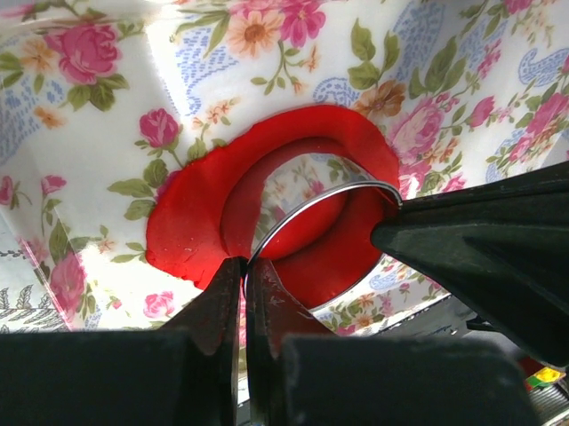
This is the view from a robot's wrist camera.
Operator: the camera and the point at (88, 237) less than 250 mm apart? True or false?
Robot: True.
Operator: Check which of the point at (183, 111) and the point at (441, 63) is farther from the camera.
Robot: The point at (441, 63).
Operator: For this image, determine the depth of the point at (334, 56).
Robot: ~131 mm.
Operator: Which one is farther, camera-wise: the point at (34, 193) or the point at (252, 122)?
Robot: The point at (252, 122).
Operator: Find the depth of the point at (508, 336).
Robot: ~148 mm.
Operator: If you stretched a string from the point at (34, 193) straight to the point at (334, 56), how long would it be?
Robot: ~106 mm.
